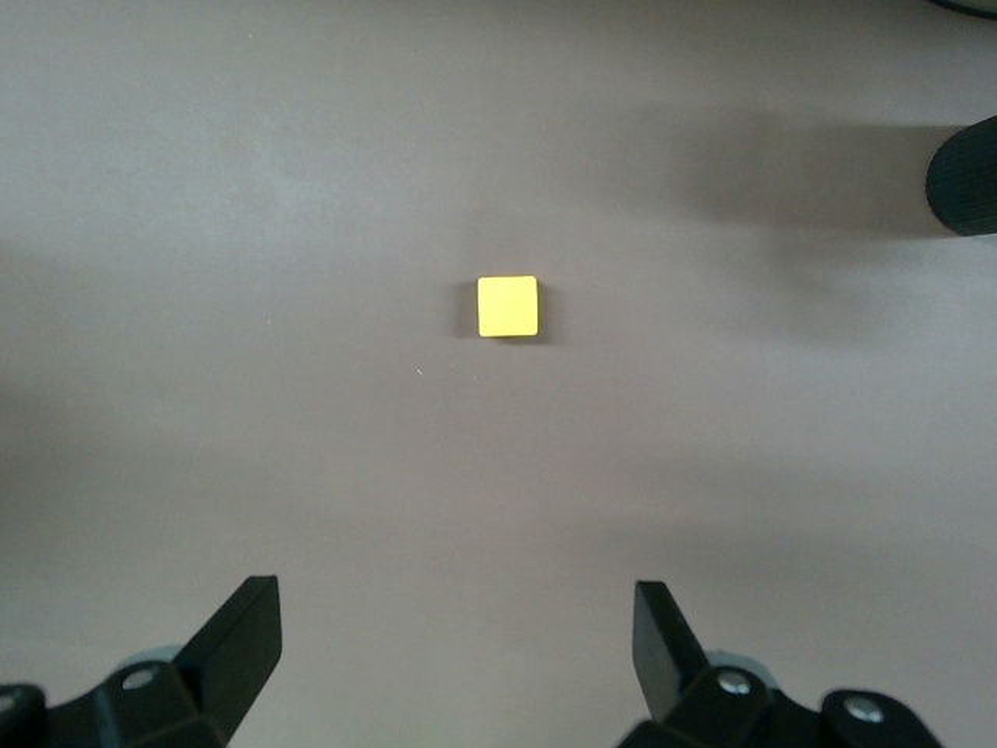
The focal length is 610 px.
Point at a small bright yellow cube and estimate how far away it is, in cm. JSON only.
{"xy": [507, 299], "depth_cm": 51.0}
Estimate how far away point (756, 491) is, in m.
0.575
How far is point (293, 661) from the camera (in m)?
0.613
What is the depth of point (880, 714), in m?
0.094
